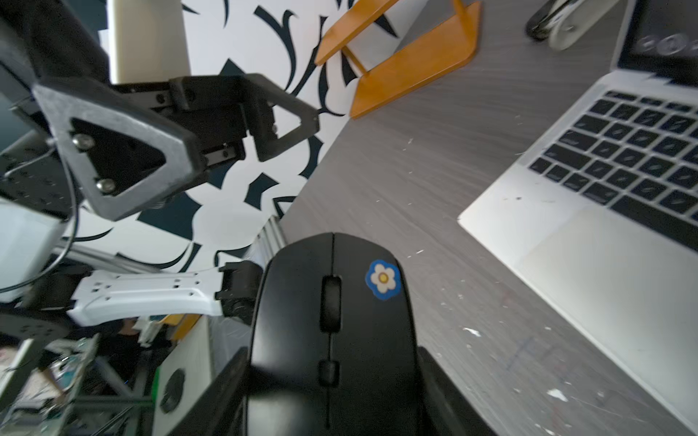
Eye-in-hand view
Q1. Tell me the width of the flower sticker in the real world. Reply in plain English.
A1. Maybe 0.5 inches.

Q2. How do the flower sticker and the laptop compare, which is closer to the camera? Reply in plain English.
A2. The flower sticker sits closer.

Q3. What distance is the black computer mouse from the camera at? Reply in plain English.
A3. About 2.9 inches from the camera.

